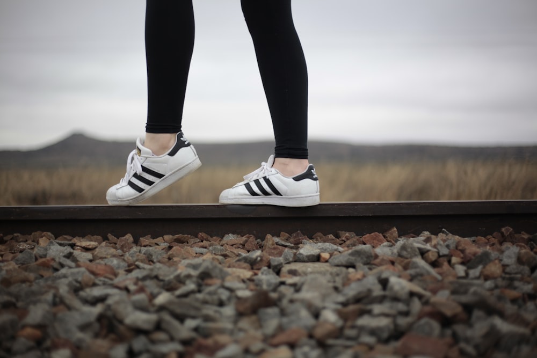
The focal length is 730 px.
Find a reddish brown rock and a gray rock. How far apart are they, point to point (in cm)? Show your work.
Reddish brown rock: pixel (254, 302), depth ≈ 135.0 cm
Gray rock: pixel (77, 325), depth ≈ 130.7 cm
Difference in the image plane ≈ 31.8 cm
Depth difference = 135.0 - 130.7 = 4.3 cm
Straight-line distance = √(difference in the image plane² + depth difference²) = √(31.8² + 4.3²) = 32.1 cm
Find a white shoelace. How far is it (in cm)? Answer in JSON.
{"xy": [132, 166], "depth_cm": 192.4}
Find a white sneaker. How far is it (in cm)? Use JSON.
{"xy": [274, 188], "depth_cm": 188.3}
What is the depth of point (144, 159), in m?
1.89
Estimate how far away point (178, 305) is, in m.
1.33
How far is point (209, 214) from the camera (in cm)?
193.9
